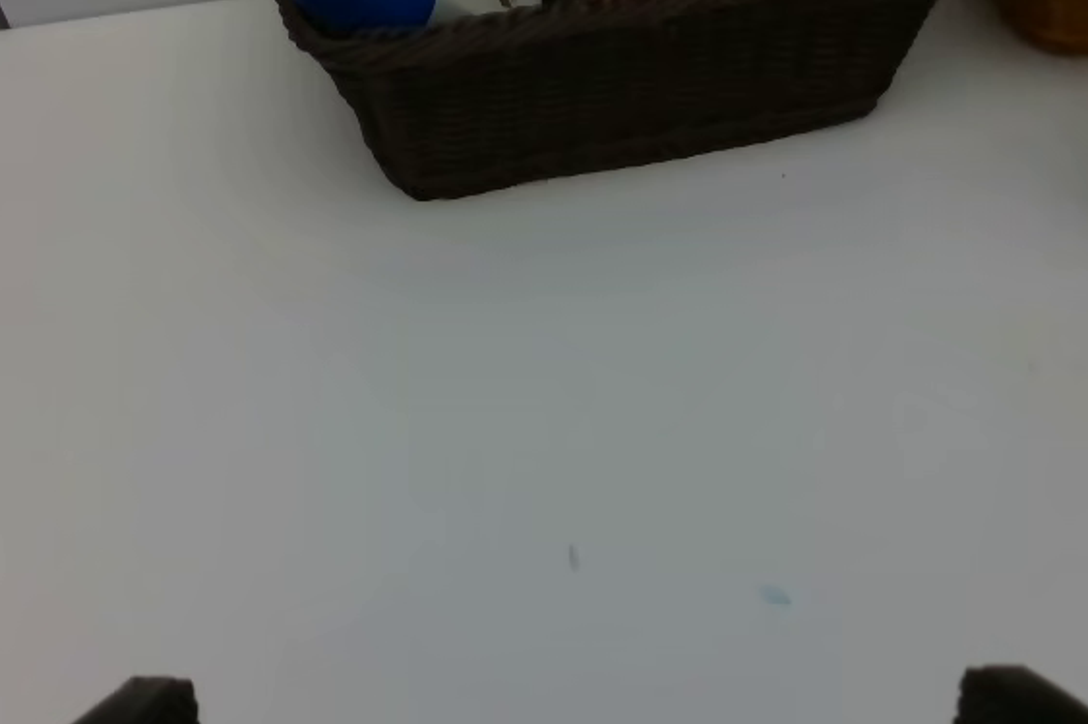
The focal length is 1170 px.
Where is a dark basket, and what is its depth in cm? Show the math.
Location: (630, 90)
Opposite edges: (338, 86), (908, 47)
Span in the image = sqrt((908 - 338)^2 + (86 - 47)^2) = 571 px
Physical span ≈ 24.8 cm
Depth = focal length * physical span / span in the image = 1170 * 24.8 / 571 = 50.8 cm
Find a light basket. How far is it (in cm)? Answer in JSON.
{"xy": [1075, 0], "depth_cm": 53.6}
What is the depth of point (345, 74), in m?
0.455
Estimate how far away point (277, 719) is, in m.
0.391
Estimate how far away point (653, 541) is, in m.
0.428
